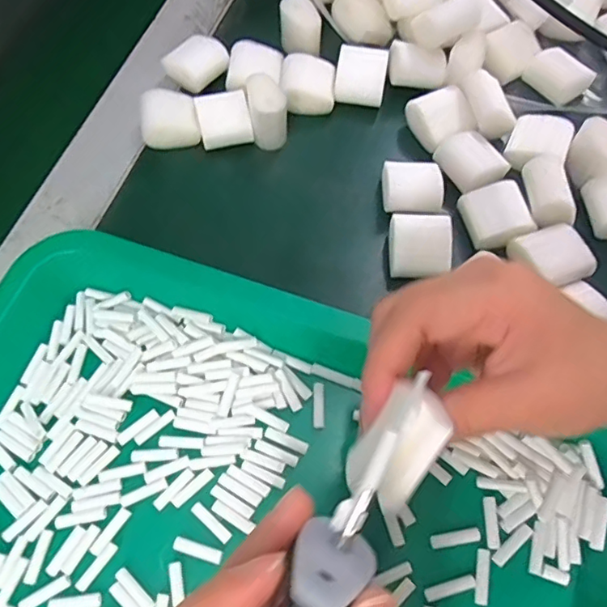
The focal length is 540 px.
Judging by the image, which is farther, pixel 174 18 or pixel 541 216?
pixel 174 18

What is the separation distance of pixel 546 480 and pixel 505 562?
0.042m

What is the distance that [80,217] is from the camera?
0.336 meters

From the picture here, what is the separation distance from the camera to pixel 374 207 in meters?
0.336

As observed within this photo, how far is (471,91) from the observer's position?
0.353 m

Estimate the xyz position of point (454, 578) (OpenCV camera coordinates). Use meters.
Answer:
(0.068, 0.123, 0.242)

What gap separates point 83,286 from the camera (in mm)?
302

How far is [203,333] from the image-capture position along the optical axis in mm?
286

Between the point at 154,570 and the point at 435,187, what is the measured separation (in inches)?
10.03

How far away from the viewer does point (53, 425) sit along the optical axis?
27.3cm

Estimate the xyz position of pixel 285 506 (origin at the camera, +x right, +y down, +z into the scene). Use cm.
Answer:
(-0.5, 5.8, 15.6)

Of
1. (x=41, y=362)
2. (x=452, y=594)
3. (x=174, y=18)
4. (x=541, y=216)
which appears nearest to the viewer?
(x=452, y=594)

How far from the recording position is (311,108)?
363 millimetres

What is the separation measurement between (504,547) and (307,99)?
285mm

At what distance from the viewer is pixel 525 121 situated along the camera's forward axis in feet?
1.135

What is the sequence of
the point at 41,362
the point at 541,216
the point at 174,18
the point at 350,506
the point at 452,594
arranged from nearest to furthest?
1. the point at 350,506
2. the point at 452,594
3. the point at 41,362
4. the point at 541,216
5. the point at 174,18

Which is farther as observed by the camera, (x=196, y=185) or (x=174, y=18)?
(x=174, y=18)

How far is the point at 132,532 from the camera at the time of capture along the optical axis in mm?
252

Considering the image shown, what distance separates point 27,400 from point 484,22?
1.167 feet

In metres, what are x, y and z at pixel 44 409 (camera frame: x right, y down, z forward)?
(-0.132, 0.054, 0.276)

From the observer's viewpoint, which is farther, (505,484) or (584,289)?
(584,289)

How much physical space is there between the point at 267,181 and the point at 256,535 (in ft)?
0.827

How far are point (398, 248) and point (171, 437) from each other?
0.520ft
